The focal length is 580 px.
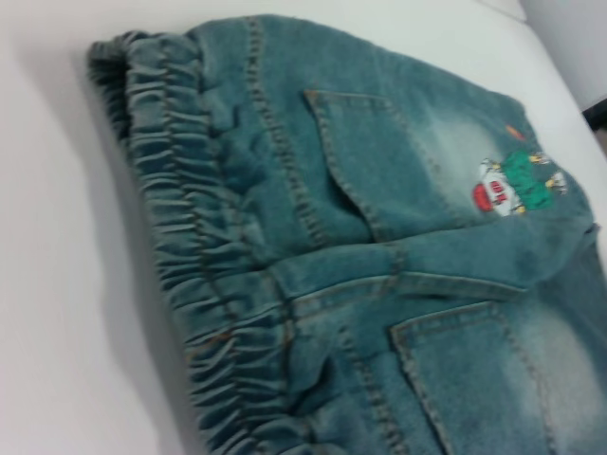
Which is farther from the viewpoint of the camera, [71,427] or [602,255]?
[602,255]

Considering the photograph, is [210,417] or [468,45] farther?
[468,45]

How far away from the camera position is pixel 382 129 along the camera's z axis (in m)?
0.394

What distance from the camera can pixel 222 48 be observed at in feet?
0.934

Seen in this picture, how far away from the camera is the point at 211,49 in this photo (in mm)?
276

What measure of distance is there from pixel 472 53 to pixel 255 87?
1.319 ft

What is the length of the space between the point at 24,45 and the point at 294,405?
18.6 centimetres

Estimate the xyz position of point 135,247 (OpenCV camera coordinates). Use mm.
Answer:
(-66, 7, 236)

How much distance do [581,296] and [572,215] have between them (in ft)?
0.239

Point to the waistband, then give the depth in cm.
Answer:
(199, 274), 22.7 cm

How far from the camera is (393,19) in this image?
522 mm

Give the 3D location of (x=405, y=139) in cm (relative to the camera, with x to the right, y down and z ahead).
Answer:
(7.7, -6.6, 41.3)

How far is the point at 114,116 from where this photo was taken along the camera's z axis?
9.84 inches

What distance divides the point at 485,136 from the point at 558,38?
0.454m

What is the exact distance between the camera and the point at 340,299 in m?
0.256

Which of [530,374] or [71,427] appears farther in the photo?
[530,374]

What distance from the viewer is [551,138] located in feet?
2.224

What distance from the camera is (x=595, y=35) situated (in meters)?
0.831
